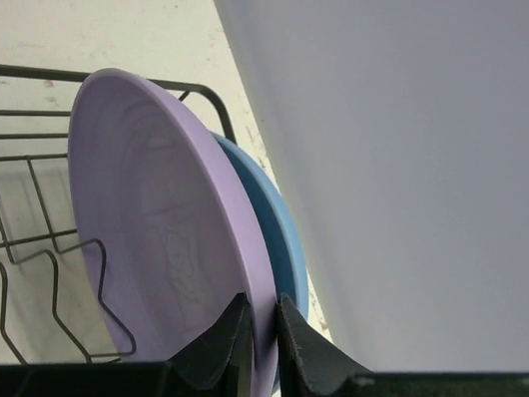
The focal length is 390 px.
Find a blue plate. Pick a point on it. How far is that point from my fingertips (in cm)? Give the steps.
Where the fingertips would meet: pixel (261, 292), depth ≈ 14.9 cm
Blue plate: pixel (277, 239), depth ≈ 20.7 cm
Forward = object depth − fingertip depth = 20.7 − 14.9 = 5.8 cm
Right of the fingertips ≈ 0.8 cm
Down from the fingertips ≈ -2.1 cm
Distance = √(forward² + right² + down²) = √(5.8² + 0.8² + (-2.1)²) = 6.2 cm
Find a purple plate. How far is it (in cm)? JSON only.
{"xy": [159, 259], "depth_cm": 22.6}
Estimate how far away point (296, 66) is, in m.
0.495
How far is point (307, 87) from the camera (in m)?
0.494
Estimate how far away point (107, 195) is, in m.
0.241
